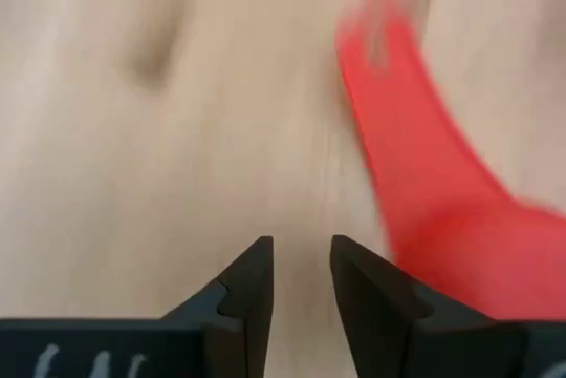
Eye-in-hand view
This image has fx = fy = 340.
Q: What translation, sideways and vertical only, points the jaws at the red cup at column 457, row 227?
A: 2.1 inches to the right, 0.2 inches up
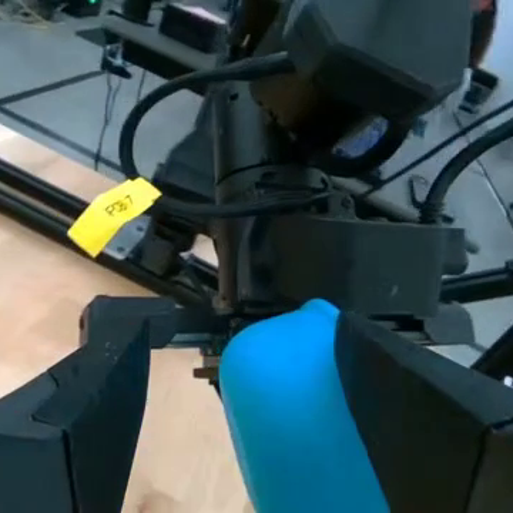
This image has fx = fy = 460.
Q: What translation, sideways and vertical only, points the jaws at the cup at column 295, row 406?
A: 0.5 inches to the right, 0.5 inches down
